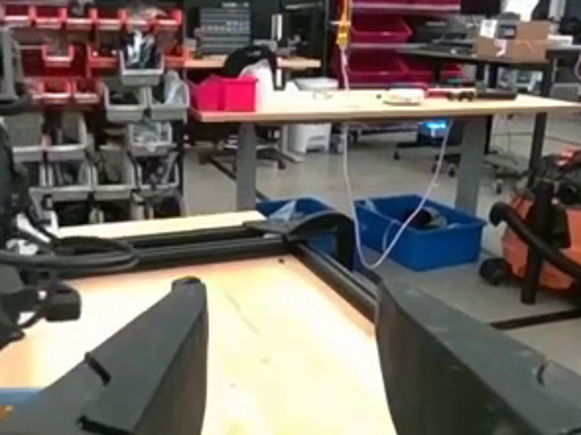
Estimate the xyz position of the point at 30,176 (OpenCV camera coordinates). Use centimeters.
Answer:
(-93.3, -14.8, 218.9)

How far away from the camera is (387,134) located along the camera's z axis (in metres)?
5.155

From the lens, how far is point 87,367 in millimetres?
71

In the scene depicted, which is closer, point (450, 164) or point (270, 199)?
point (270, 199)

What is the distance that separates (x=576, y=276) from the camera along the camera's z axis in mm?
2586

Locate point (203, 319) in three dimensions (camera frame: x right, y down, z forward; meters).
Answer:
(-0.013, 0.015, 0.093)

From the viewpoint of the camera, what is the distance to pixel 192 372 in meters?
0.085

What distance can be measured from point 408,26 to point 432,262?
8.301 ft

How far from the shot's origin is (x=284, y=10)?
14.941 ft

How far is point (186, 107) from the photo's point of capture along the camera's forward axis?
2.268 metres

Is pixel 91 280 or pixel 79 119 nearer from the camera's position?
pixel 91 280

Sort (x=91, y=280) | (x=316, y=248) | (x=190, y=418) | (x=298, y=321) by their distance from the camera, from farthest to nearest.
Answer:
(x=316, y=248) → (x=91, y=280) → (x=298, y=321) → (x=190, y=418)

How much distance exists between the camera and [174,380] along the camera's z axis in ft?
0.240

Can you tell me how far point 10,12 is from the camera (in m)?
2.072

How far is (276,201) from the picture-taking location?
3.282 m

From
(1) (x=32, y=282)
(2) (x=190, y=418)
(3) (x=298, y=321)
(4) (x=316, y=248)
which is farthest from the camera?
(4) (x=316, y=248)

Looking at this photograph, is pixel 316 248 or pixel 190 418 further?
pixel 316 248

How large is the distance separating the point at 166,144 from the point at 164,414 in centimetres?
229.0

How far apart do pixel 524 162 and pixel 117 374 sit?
4.721m

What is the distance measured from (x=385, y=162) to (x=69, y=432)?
176.20 inches

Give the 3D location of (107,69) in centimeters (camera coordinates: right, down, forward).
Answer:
(-65.3, -52.5, 218.8)

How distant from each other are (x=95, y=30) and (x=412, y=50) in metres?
2.902

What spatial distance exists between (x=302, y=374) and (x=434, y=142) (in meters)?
4.586
